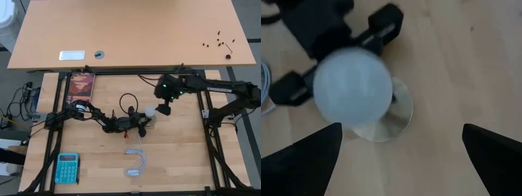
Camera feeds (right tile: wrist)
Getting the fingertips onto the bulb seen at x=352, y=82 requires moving 3.5 cm left, 2.0 cm up and 3.3 cm forward.
